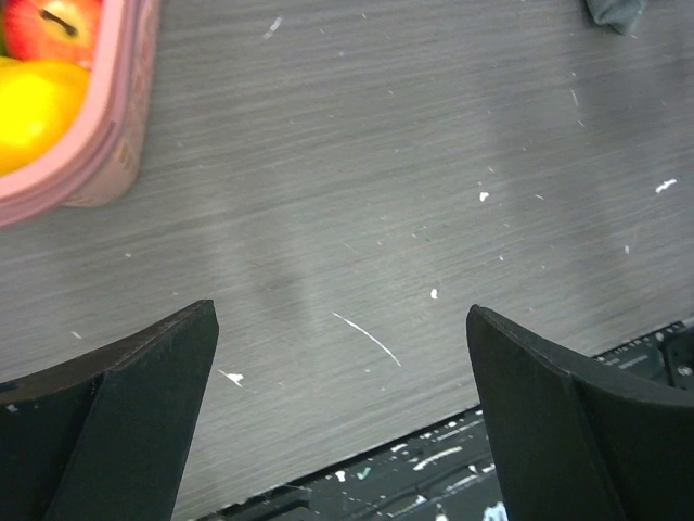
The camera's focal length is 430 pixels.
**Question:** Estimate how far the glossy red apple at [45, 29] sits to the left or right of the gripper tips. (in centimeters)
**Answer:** 17.3 centimeters to the left or so.

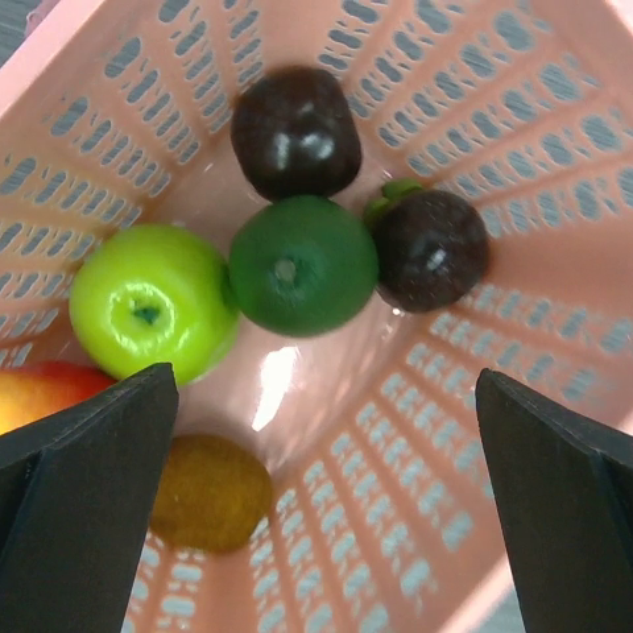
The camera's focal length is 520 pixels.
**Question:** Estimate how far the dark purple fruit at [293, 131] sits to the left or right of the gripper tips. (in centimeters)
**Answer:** 1.6 centimeters to the left or so.

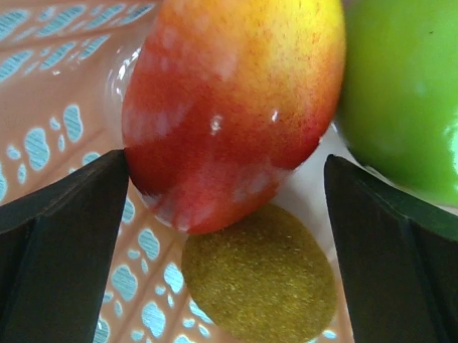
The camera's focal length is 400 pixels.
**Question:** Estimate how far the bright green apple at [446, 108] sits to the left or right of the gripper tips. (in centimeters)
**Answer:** 5.7 centimeters to the right or so.

